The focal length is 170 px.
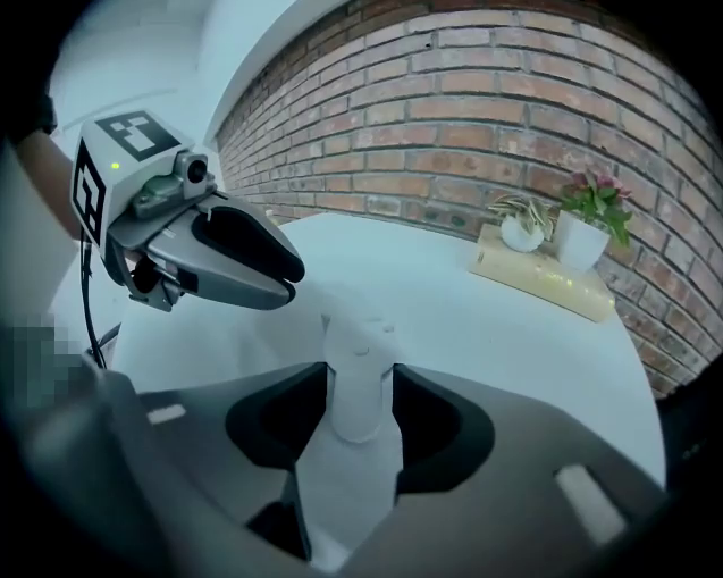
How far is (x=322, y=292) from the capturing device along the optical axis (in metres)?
0.201

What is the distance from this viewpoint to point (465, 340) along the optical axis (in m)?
0.138

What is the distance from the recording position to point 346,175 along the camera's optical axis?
44.5 centimetres

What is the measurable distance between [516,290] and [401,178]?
338mm

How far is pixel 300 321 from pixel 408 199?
1.214 ft

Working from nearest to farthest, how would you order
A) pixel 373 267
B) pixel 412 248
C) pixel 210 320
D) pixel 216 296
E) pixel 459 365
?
1. pixel 216 296
2. pixel 459 365
3. pixel 210 320
4. pixel 373 267
5. pixel 412 248

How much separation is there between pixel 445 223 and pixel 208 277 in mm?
412

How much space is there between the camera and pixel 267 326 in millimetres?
158

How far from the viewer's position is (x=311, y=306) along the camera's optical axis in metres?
0.182

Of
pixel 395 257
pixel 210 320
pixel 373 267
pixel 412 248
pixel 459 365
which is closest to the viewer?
pixel 459 365

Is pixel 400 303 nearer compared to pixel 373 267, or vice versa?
pixel 400 303

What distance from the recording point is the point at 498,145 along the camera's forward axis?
20.3 cm

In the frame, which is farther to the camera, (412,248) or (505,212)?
(412,248)

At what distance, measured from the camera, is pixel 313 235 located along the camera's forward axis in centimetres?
36.6

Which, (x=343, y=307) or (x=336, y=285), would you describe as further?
(x=336, y=285)

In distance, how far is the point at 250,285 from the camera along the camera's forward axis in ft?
0.319

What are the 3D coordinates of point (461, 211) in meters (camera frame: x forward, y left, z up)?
(0.314, -0.213, 0.163)

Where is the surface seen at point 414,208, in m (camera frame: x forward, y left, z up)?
(0.376, -0.128, 0.193)

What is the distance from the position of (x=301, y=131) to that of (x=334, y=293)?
64.1cm

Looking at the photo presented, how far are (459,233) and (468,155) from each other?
165 millimetres

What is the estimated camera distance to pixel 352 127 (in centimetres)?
35.3

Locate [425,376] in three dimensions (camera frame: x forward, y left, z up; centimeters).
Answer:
(7.9, -3.2, -4.5)

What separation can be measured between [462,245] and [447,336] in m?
0.243
